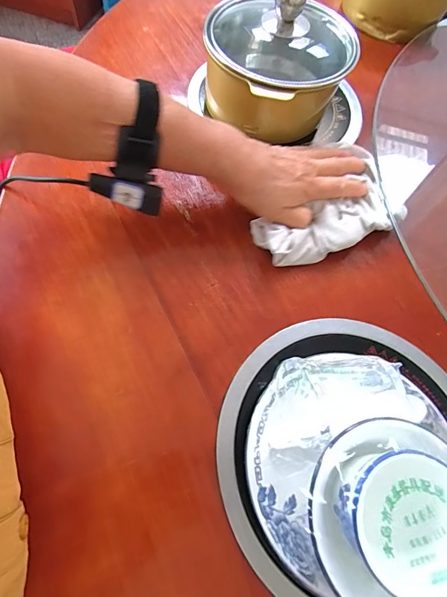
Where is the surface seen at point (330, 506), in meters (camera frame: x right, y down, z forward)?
(0.068, 0.134, 0.261)

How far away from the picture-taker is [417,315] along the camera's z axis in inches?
14.29

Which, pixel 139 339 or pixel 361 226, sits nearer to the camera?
pixel 139 339

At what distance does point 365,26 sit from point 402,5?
1.99 inches

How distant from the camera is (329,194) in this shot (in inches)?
14.49

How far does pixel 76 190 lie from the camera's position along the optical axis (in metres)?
0.372

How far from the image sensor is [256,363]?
1.080 ft

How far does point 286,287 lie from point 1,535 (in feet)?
0.910

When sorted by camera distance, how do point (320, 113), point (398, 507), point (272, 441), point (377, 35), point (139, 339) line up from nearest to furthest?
point (398, 507), point (272, 441), point (139, 339), point (320, 113), point (377, 35)

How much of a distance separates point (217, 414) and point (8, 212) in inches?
11.02

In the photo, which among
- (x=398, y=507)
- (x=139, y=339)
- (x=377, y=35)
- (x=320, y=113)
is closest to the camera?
(x=398, y=507)

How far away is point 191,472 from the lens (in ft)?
0.954

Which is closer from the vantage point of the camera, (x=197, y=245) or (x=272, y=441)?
(x=272, y=441)

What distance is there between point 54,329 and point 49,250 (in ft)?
0.270

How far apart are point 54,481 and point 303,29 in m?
0.473

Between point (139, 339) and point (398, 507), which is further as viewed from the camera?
point (139, 339)

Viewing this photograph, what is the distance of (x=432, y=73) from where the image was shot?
806 millimetres

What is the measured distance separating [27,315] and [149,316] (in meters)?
0.106

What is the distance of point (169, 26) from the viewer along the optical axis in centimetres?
50.1

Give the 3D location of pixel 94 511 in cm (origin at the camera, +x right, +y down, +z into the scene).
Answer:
(-9.3, 15.1, 27.6)

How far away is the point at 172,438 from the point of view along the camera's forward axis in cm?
29.9

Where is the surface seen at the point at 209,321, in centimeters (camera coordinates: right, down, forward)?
(-1.4, 1.9, 34.2)

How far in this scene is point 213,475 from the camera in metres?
0.291
